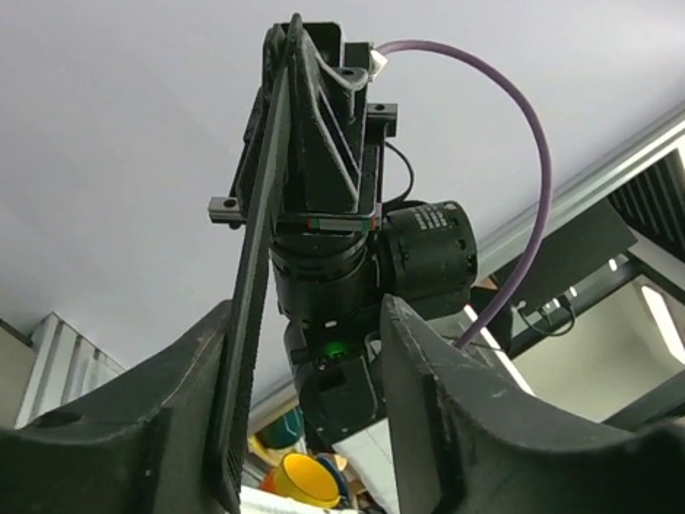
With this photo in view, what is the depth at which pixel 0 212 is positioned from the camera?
58.6 centimetres

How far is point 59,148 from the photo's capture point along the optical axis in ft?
1.866

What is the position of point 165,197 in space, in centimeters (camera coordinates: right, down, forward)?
(-19.9, -6.7, 62.8)

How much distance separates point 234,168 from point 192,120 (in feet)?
0.237

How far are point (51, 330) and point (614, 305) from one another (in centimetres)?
525.9

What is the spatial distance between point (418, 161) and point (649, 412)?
4.257 m

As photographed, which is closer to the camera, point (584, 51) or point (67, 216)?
point (67, 216)

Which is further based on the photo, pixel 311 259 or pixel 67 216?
pixel 67 216

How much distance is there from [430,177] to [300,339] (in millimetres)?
384

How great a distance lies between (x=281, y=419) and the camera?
883 mm

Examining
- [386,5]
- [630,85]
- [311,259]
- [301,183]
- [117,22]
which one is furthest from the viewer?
[630,85]

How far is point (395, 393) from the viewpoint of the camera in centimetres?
13.4

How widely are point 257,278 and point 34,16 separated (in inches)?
19.85

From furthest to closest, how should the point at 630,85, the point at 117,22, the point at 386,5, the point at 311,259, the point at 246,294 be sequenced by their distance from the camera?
the point at 630,85 → the point at 386,5 → the point at 117,22 → the point at 311,259 → the point at 246,294

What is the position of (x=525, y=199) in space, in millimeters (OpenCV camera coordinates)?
(239, -76, 762)

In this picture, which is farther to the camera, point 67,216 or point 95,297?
point 95,297

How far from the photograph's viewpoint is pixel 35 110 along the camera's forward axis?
0.545 metres

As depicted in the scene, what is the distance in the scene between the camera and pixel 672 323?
4.614 meters

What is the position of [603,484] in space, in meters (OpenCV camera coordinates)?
(0.020, 0.018, 0.046)

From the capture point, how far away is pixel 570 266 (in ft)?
3.139

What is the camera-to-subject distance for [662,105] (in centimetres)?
74.2

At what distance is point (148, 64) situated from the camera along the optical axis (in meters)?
0.551

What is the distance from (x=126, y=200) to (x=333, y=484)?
46.8cm
